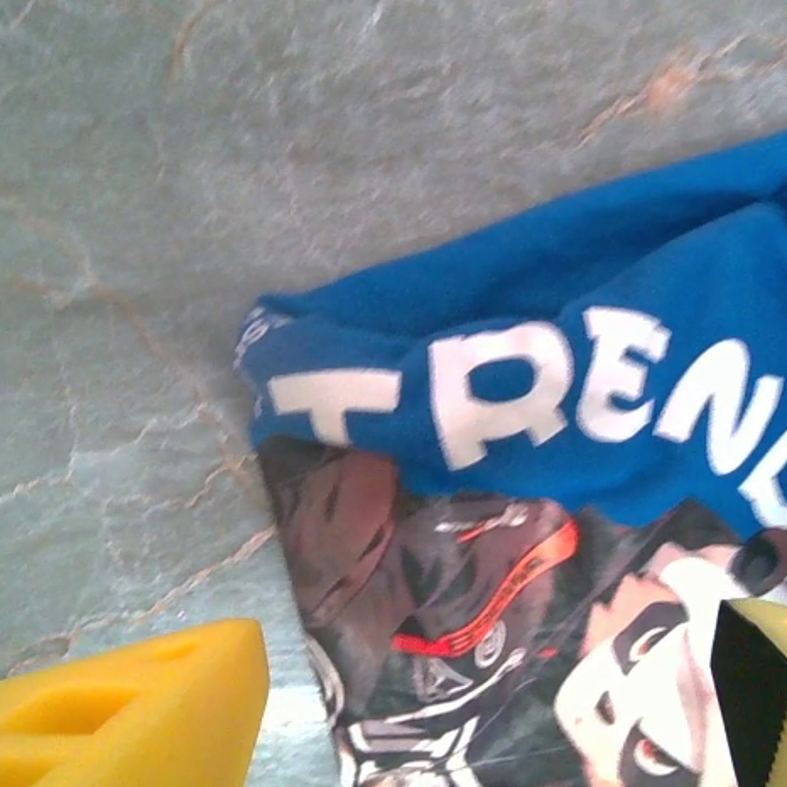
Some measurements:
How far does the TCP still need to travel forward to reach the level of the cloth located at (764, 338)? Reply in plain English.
Counting only the direction the gripper points, the cloth is ahead of the jaw tips by 7.8 centimeters.
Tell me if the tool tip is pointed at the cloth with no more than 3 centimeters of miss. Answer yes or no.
No
